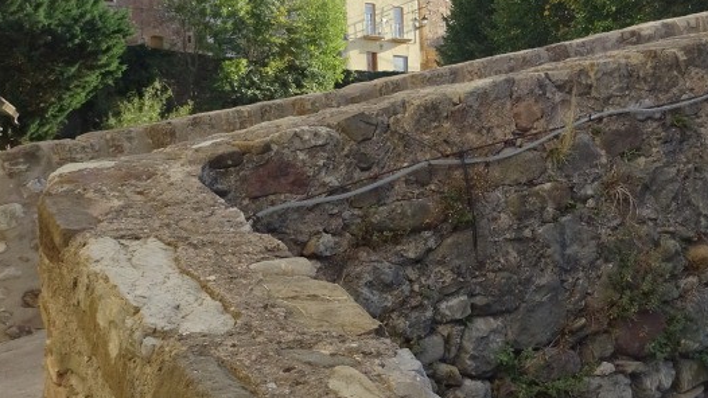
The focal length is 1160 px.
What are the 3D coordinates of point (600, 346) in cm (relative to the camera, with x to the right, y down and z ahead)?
(82, 49, 383)

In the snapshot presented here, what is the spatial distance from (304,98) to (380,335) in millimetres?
3442

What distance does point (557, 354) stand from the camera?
3.73m

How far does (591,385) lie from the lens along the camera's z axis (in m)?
3.76

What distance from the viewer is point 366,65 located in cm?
4639

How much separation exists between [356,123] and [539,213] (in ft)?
2.28

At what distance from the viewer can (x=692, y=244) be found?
4.09 metres

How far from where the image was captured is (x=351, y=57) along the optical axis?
4615 cm

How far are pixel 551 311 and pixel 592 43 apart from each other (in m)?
3.15

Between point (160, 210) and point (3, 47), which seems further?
point (3, 47)

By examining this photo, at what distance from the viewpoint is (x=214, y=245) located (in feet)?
10.4

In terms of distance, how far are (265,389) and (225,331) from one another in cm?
30

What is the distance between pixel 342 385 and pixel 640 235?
1.75 metres

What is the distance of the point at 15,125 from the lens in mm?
23929

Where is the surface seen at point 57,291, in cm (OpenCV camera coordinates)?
(-84, 26, 342)

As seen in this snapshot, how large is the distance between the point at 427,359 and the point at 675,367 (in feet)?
3.24

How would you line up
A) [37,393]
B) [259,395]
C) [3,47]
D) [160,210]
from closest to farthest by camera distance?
[259,395], [160,210], [37,393], [3,47]

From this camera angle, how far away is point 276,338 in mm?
2705

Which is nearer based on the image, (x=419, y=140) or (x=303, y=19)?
(x=419, y=140)

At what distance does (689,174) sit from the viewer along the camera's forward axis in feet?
13.4

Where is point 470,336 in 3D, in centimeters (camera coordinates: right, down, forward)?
(36, 43, 360)

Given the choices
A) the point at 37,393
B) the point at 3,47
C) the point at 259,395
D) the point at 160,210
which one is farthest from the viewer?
the point at 3,47

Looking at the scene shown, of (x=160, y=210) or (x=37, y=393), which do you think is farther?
(x=37, y=393)
